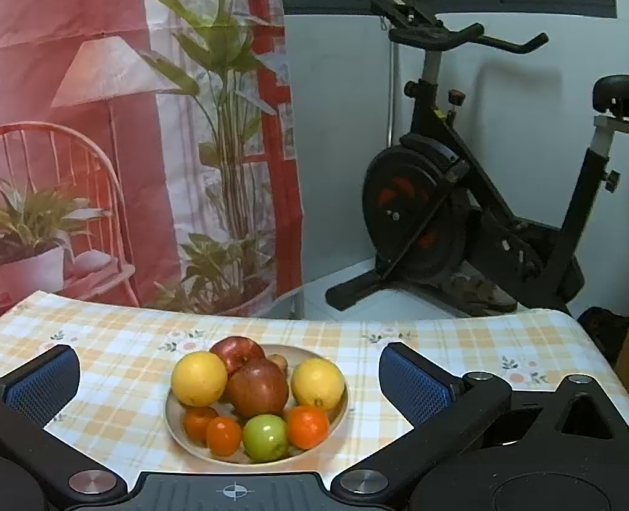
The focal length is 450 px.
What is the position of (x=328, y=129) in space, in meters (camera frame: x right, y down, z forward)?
(0.057, -0.455, 1.635)

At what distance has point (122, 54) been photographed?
0.778m

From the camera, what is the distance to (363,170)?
5.830ft

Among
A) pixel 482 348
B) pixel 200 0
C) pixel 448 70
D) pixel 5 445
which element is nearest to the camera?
pixel 5 445

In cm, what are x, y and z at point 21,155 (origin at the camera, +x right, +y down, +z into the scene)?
(-51.3, -17.8, 68.3)

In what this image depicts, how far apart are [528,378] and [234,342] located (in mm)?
358

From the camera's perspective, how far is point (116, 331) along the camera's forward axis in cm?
63.5

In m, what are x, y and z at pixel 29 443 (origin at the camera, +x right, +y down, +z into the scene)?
(-0.043, 0.031, 0.058)

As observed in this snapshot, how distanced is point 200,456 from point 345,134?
146.0 centimetres

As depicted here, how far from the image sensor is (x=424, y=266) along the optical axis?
1562mm

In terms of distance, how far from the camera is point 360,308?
162.1cm

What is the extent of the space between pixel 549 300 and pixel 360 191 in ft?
2.785

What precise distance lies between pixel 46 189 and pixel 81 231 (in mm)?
116

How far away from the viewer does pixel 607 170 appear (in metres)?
1.127

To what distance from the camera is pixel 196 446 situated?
1.388 ft

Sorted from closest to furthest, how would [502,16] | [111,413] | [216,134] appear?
[111,413]
[216,134]
[502,16]

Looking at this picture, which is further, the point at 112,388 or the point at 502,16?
the point at 502,16

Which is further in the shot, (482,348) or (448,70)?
(448,70)

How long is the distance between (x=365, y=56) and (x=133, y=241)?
3.875 feet

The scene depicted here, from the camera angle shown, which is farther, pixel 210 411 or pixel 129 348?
pixel 129 348

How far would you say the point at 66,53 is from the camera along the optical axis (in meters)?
0.692

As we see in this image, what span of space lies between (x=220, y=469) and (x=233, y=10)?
941 millimetres

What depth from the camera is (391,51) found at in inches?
66.64
